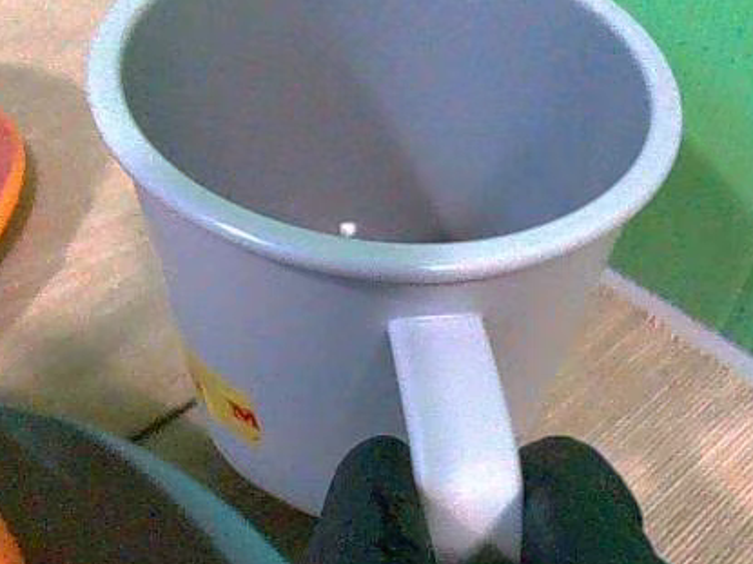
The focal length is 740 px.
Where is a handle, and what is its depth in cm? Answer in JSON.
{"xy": [465, 452], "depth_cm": 8.0}
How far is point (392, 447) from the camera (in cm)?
8.7
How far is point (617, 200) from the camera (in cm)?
10.0
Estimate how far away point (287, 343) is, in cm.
10.4
